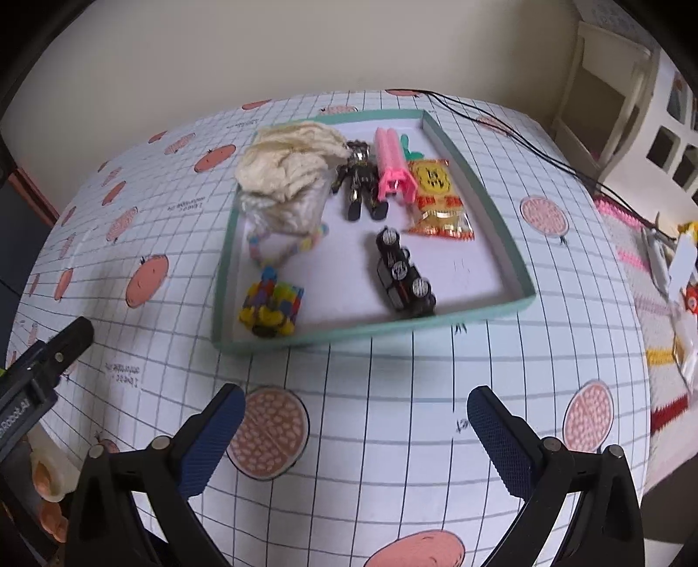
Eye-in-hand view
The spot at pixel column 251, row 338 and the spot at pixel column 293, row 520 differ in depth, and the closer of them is the spot at pixel column 293, row 520.
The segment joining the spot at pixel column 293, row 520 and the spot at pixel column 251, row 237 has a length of 8.9in.
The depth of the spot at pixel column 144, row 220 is 11.1in.
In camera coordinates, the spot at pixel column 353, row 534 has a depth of 5.2in.
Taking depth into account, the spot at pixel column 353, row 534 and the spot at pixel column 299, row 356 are 5.3in apart.
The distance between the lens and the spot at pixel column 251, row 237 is 8.6in.
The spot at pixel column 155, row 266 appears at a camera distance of 9.5in.
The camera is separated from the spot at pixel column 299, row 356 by 7.4in.
